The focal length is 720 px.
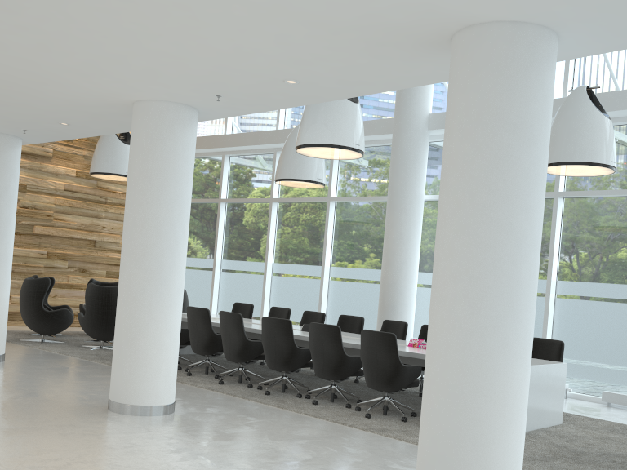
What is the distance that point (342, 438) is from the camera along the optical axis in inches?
265

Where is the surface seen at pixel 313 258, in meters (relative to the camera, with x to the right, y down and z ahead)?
(0.01, 0.49, 15.10)

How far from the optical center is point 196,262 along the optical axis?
17.3 m

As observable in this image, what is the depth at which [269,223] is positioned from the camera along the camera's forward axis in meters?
15.8

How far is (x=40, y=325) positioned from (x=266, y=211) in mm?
5682

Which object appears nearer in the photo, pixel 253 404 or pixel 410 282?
pixel 253 404

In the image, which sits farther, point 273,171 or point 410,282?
point 273,171

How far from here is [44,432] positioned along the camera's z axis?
5.96 meters

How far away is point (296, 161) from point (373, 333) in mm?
4816

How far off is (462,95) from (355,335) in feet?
20.1

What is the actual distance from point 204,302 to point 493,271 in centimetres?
1322

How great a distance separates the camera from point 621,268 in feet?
35.9

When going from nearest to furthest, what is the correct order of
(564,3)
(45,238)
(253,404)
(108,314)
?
1. (564,3)
2. (253,404)
3. (108,314)
4. (45,238)

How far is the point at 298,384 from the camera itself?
29.9 ft

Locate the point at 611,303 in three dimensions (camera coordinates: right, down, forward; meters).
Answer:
(4.50, 1.03, 10.97)

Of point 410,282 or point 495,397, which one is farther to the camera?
point 410,282

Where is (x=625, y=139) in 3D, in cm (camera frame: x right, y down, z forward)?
(471, -144, 1114)

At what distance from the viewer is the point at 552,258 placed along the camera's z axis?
11547 mm

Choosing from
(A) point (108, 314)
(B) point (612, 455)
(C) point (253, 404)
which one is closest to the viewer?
(B) point (612, 455)

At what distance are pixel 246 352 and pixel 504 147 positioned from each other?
18.7 ft

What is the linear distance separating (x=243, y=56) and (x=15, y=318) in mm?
11606

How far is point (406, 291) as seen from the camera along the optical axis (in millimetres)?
12661

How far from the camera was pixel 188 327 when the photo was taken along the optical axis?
1014 cm
